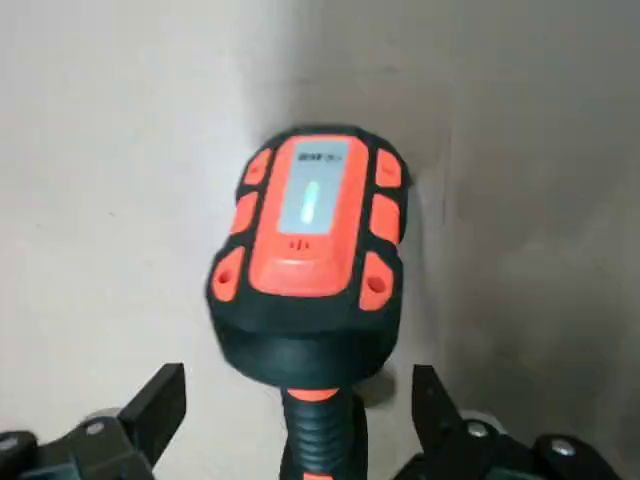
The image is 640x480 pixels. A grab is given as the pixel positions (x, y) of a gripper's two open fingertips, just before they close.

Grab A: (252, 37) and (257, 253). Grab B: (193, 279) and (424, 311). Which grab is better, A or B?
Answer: B

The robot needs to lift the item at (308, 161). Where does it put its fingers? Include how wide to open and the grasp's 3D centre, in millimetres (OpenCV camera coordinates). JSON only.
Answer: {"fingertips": [[228, 178], [402, 364]], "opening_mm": 89, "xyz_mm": [1, 11, 128]}

